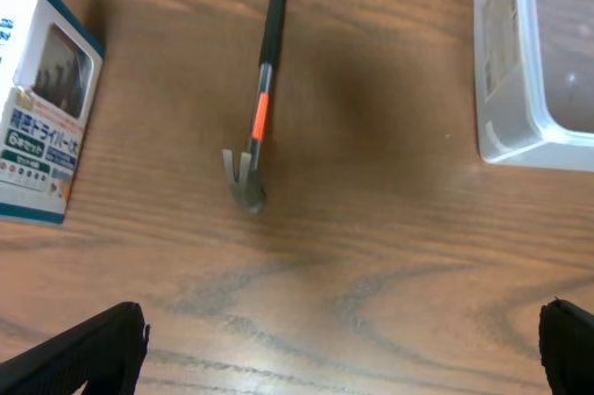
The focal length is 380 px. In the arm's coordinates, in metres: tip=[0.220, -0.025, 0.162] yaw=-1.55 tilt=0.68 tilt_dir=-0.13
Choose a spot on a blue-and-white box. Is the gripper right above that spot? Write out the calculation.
Blue-and-white box: pixel (40, 50)
Going straight down, the gripper lands at: (320, 287)
Error right in the image ≈ -0.165 m
Error up in the image ≈ 0.129 m
Image right, in the arm's axes = (cos(yaw), sin(yaw)) = (cos(-1.55), sin(-1.55)) = (0.021, -1.000)
Image up, in the arm's axes = (-sin(yaw), cos(yaw)) = (1.000, 0.021)
Move = error right × image right + error up × image up = -0.165 × (0.021, -1.000) + 0.129 × (1.000, 0.021) = (0.126, 0.168) m
Goal = tip + move = (0.220, -0.025) + (0.126, 0.168) = (0.346, 0.143) m
Length of the move = √(0.126² + 0.168²) = 0.210 m
Lined up (within 0.02 m)? 0.210 ≥ 0.02, so no
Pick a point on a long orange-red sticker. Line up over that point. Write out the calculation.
Long orange-red sticker: pixel (259, 123)
Going straight down, the gripper lands at: (320, 287)
Error right in the image ≈ -0.046 m
Error up in the image ≈ 0.107 m
Image right, in the arm's axes = (cos(yaw), sin(yaw)) = (cos(-1.55), sin(-1.55)) = (0.021, -1.000)
Image up, in the arm's axes = (-sin(yaw), cos(yaw)) = (1.000, 0.021)
Move = error right × image right + error up × image up = -0.046 × (0.021, -1.000) + 0.107 × (1.000, 0.021) = (0.106, 0.048) m
Goal = tip + move = (0.220, -0.025) + (0.106, 0.048) = (0.326, 0.023) m
Length of the move = √(0.106² + 0.048²) = 0.116 m
Lined up before the move (within 0.02 m)? 0.116 ≥ 0.02, so no
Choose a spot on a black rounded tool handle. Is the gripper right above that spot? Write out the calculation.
Black rounded tool handle: pixel (266, 48)
Going straight down, the gripper lands at: (320, 287)
Error right in the image ≈ -0.046 m
Error up in the image ≈ 0.170 m
Image right, in the arm's axes = (cos(yaw), sin(yaw)) = (cos(-1.55), sin(-1.55)) = (0.021, -1.000)
Image up, in the arm's axes = (-sin(yaw), cos(yaw)) = (1.000, 0.021)
Move = error right × image right + error up × image up = -0.046 × (0.021, -1.000) + 0.170 × (1.000, 0.021) = (0.169, 0.050) m
Goal = tip + move = (0.220, -0.025) + (0.169, 0.050) = (0.389, 0.025) m
Length of the move = √(0.169² + 0.050²) = 0.176 m
Lined up (within 0.02 m)? 0.176 ≥ 0.02, so no
